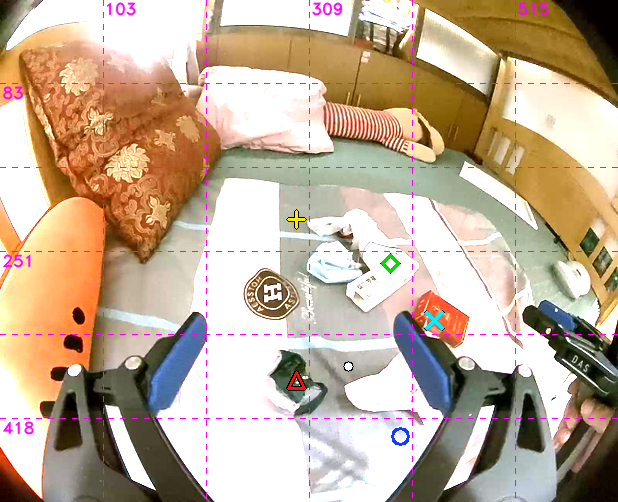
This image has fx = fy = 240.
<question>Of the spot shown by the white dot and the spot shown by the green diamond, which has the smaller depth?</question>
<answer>the spot shown by the white dot</answer>
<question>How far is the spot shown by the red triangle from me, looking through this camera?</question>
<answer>7.7 in</answer>
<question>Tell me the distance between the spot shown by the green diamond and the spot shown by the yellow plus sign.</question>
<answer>8.2 in</answer>
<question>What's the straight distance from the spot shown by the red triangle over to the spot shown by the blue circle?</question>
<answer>6.0 in</answer>
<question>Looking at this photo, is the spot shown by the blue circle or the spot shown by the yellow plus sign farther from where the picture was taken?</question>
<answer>the spot shown by the yellow plus sign</answer>
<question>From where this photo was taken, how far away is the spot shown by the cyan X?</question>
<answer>11.6 in</answer>
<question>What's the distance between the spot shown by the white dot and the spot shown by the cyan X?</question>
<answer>5.8 in</answer>
